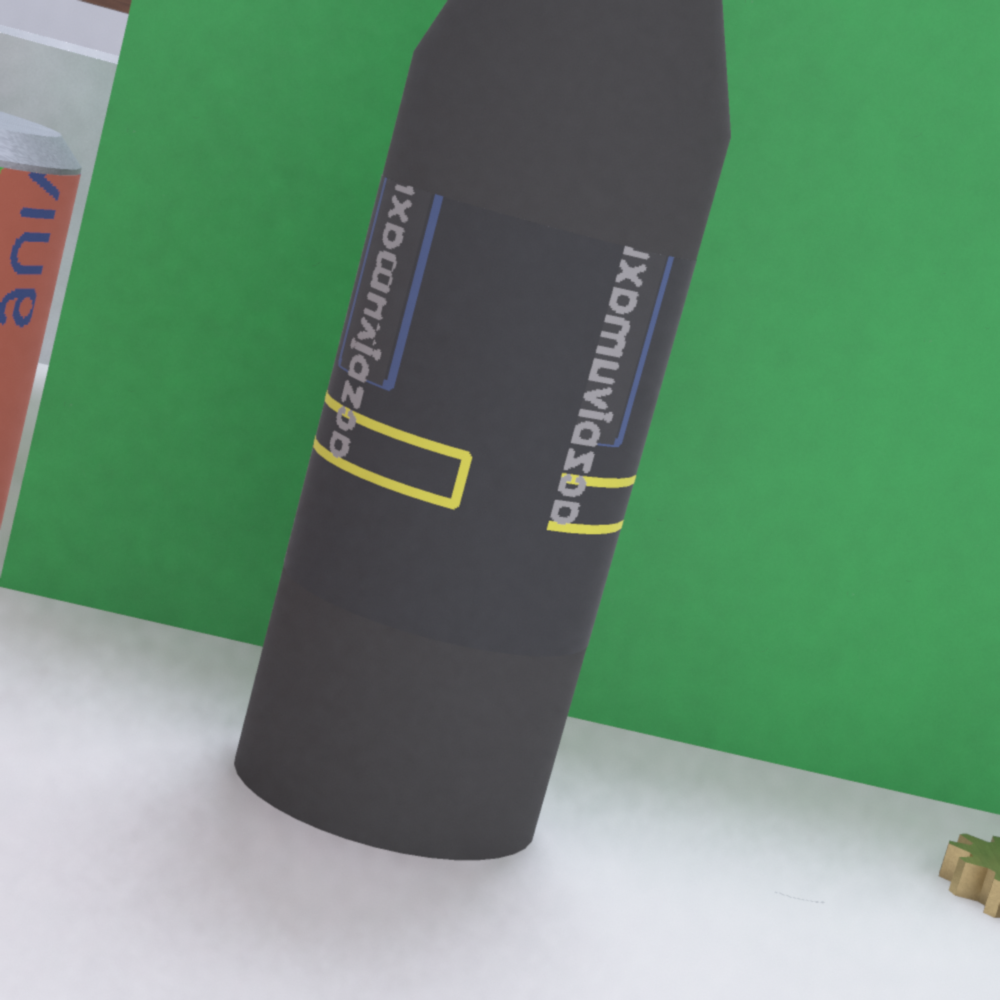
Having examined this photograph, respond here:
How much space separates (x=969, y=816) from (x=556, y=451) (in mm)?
191

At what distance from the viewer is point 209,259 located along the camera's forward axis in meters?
0.455

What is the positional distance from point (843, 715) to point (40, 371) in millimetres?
375

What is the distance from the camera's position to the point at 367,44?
44.8 cm

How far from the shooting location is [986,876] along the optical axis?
428mm

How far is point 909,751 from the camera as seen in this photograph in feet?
1.625

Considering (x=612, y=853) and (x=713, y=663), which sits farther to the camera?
(x=713, y=663)

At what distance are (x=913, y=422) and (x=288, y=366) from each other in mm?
146

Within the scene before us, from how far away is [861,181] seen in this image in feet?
1.528

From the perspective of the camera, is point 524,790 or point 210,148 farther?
point 210,148

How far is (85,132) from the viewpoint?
750 millimetres

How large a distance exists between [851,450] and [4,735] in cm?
21.0

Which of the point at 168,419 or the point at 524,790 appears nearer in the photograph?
the point at 524,790

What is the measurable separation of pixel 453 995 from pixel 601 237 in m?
0.129

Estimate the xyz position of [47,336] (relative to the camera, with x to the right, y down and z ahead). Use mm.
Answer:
(-170, -61, 766)

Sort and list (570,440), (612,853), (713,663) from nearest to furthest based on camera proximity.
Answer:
(570,440), (612,853), (713,663)

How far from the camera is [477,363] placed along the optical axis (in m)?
0.351

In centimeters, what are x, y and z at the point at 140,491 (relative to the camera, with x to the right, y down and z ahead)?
(-8.2, -0.2, 46.4)

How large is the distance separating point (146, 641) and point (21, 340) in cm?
15.4

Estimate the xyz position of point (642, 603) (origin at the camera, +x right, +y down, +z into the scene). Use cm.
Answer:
(3.4, 2.4, 48.1)

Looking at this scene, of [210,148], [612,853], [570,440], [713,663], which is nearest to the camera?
[570,440]

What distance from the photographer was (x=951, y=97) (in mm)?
464

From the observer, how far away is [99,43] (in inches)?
176.58
